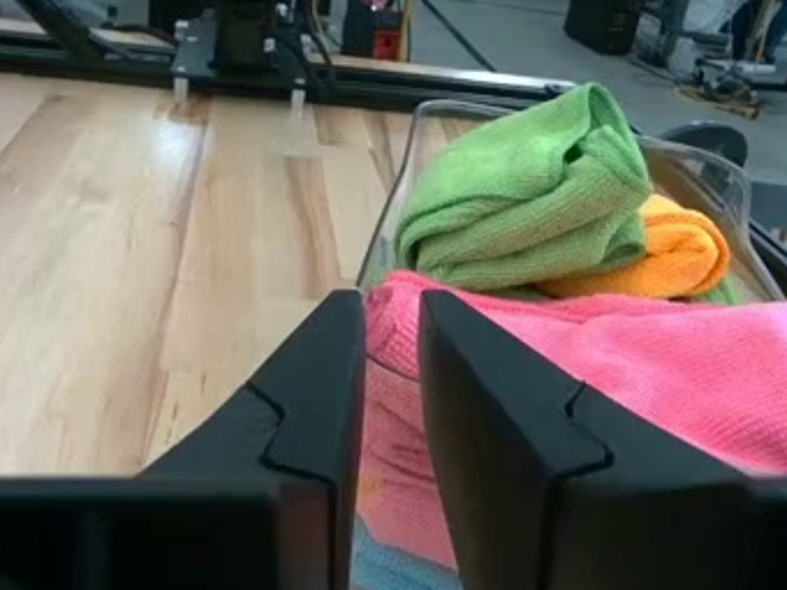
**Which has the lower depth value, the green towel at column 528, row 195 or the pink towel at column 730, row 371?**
Pretty sure it's the pink towel.

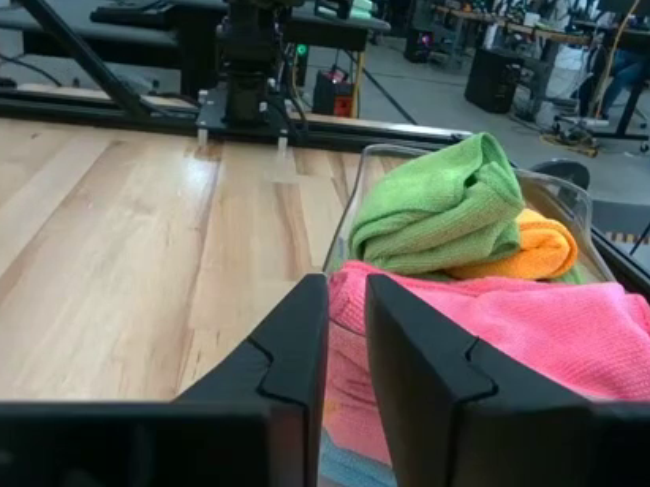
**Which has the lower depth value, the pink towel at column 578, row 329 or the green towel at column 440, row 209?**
Pretty sure it's the pink towel.

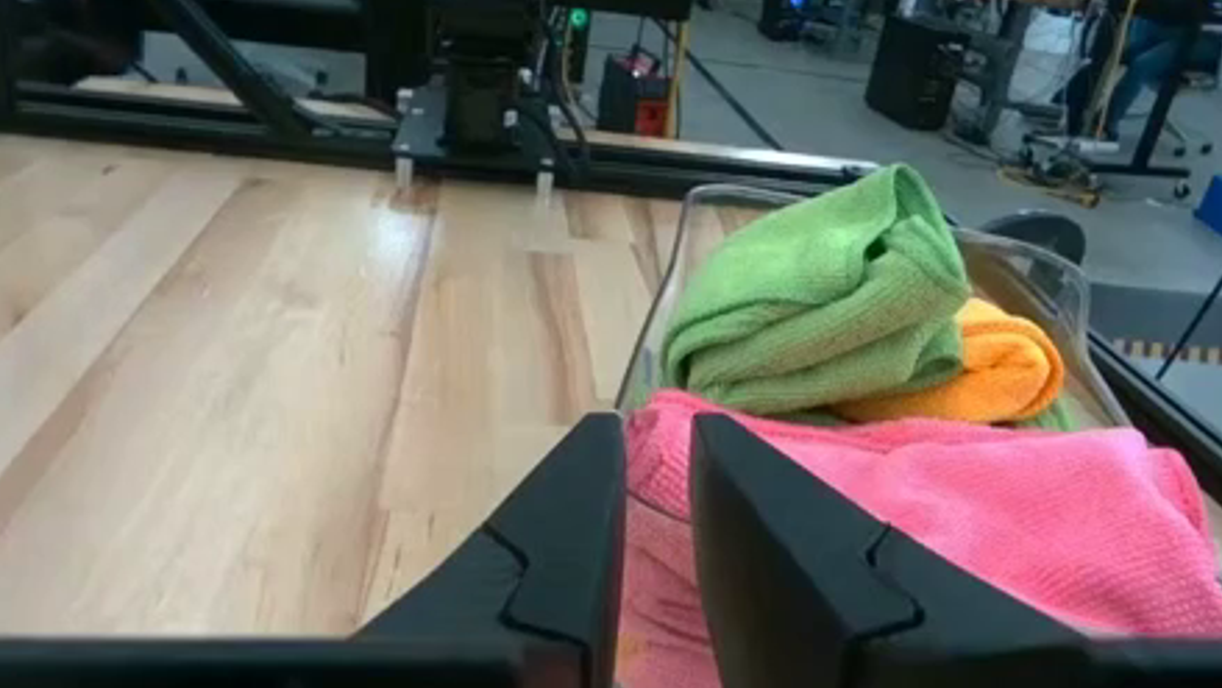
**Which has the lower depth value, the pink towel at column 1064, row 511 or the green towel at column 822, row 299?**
Pretty sure it's the pink towel.

